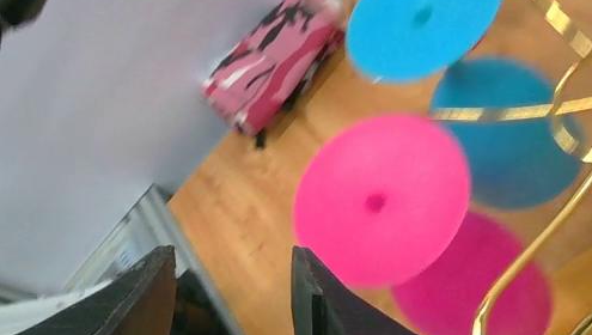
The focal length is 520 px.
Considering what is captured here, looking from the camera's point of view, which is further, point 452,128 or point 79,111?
point 79,111

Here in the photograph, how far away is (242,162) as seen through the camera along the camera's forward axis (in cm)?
78.6

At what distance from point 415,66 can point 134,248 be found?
2.302 ft

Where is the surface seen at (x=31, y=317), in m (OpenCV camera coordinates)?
(-0.273, 0.155, 0.502)

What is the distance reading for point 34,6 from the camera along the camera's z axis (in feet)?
0.961

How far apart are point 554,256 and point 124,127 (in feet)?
2.020

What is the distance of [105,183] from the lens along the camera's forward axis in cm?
83.9

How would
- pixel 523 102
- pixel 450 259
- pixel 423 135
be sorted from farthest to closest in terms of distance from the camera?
pixel 523 102 → pixel 450 259 → pixel 423 135

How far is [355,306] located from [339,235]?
0.115 metres

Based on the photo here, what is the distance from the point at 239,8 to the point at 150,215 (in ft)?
1.202

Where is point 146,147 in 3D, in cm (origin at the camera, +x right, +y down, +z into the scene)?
(-25.0, -3.3, 84.3)

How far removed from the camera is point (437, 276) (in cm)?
25.4

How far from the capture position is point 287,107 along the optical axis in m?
0.761

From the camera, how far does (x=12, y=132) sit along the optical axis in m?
0.712

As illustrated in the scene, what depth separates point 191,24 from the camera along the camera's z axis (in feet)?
2.539

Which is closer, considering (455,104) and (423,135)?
(423,135)

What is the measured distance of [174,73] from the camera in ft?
2.625

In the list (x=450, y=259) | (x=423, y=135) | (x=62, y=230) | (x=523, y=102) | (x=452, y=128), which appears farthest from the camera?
(x=62, y=230)

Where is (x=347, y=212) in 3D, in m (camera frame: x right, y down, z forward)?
(0.021, 0.019, 0.217)

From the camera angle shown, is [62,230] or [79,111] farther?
[62,230]

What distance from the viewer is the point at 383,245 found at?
0.658 ft

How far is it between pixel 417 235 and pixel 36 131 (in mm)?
690

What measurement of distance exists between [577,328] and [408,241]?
322 mm
